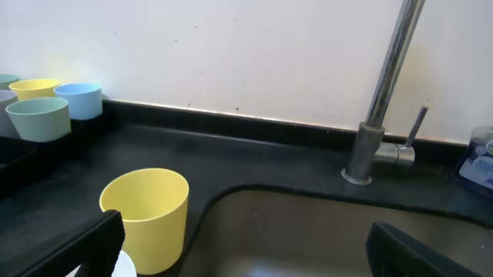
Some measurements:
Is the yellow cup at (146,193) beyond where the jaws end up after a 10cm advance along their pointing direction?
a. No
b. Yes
b. Yes
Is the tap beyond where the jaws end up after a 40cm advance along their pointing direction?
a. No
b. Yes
a. No
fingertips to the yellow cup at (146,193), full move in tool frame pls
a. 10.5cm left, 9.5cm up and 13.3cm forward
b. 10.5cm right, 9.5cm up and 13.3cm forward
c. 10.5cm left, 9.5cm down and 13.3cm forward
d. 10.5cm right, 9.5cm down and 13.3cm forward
c. 10.5cm left, 9.5cm down and 13.3cm forward
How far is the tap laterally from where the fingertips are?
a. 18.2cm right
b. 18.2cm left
a. 18.2cm right
